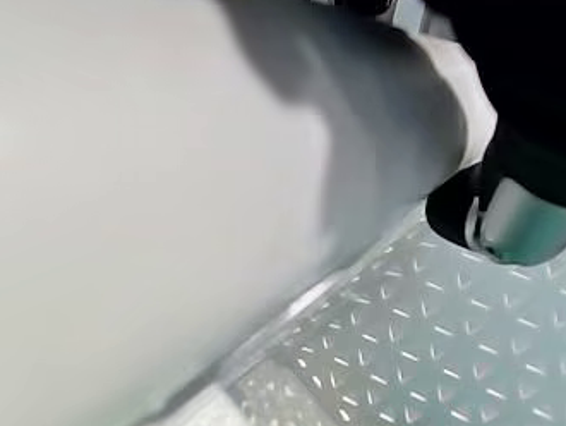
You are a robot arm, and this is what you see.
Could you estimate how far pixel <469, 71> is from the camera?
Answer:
Approximately 4.0 inches.
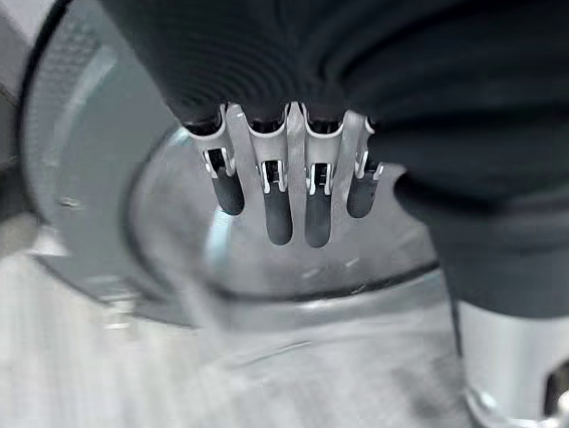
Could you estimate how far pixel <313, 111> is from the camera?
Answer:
Approximately 4.1 inches.
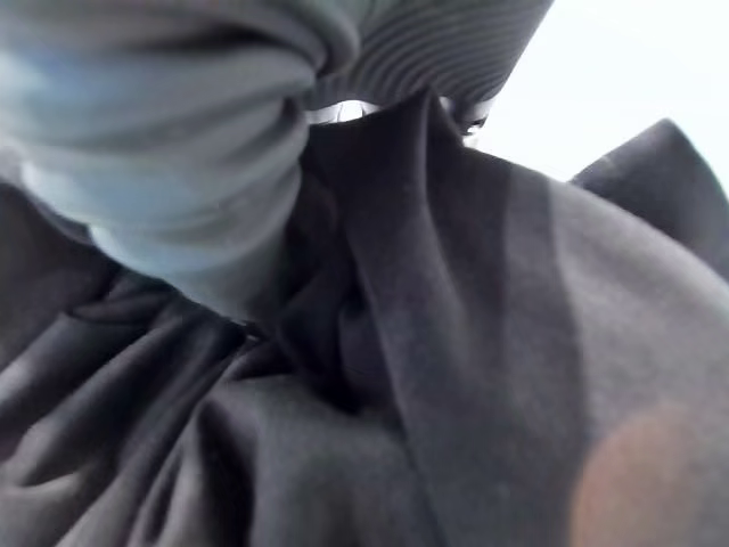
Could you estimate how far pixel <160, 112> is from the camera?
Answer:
Approximately 2.5 inches.
